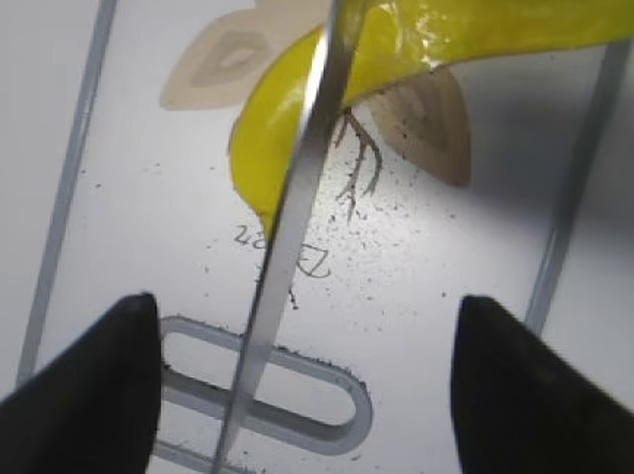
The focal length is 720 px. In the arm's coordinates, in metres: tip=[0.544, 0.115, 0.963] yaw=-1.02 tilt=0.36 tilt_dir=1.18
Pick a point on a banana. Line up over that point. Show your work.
Banana: at (426, 27)
Going straight down, the gripper lands at: (395, 205)
Gap right in the picture ≈ 0.012 m
Gap up in the picture ≈ 0.071 m
Picture right, in the arm's axes = (cos(yaw), sin(yaw)) = (cos(-1.02), sin(-1.02)) = (0.523, -0.852)
Picture up, in the arm's axes = (-sin(yaw), cos(yaw)) = (0.852, 0.523)
Move = gap right × picture right + gap up × picture up = 0.012 × (0.523, -0.852) + 0.071 × (0.852, 0.523) = (0.067, 0.027) m
Goal = tip + move = (0.544, 0.115) + (0.067, 0.027) = (0.611, 0.142) m
Distance to move = √(0.067² + 0.027²) = 0.072 m
Lined up to begin with (within 0.02 m)? 0.072 ≥ 0.02, so no
